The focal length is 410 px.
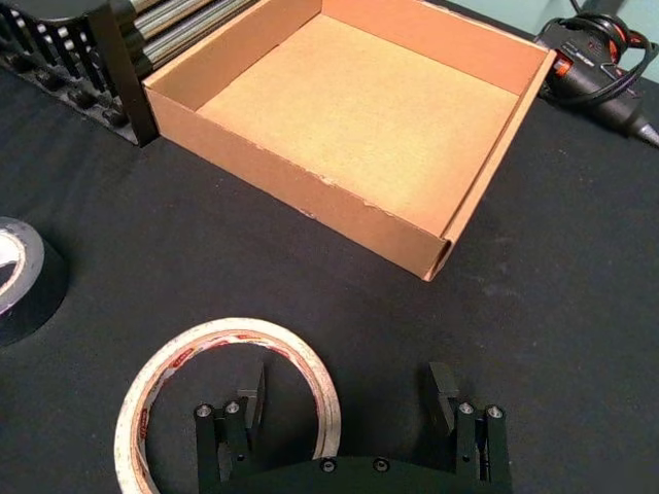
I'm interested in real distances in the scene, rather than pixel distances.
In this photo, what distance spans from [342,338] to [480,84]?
0.24 m

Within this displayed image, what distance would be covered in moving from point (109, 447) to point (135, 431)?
0.049 ft

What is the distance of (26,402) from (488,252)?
0.24 m

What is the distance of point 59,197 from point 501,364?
26.3 centimetres

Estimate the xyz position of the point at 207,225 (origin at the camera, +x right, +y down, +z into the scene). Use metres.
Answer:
(-0.071, -0.016, 0.232)

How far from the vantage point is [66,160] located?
0.826ft

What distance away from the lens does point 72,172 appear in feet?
0.81

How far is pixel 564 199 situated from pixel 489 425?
0.580 ft

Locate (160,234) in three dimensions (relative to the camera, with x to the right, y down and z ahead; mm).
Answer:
(-97, -11, 227)

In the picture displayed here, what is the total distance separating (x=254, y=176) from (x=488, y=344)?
16.0cm

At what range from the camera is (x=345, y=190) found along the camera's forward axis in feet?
0.67

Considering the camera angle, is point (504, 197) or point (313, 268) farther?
point (504, 197)

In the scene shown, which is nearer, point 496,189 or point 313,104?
point 496,189

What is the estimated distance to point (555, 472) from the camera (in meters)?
0.18

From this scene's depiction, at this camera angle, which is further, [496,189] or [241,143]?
[496,189]

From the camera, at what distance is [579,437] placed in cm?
18.5

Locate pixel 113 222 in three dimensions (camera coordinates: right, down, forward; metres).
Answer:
(-0.124, -0.017, 0.230)

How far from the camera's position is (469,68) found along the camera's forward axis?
32.2 cm

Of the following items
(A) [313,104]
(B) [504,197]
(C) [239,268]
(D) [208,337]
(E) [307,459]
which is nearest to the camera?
(E) [307,459]

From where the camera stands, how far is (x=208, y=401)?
7.19 inches

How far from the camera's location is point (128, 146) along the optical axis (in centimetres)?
26.1

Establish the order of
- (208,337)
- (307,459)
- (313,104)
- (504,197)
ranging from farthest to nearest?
1. (313,104)
2. (504,197)
3. (208,337)
4. (307,459)

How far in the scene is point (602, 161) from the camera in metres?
0.28
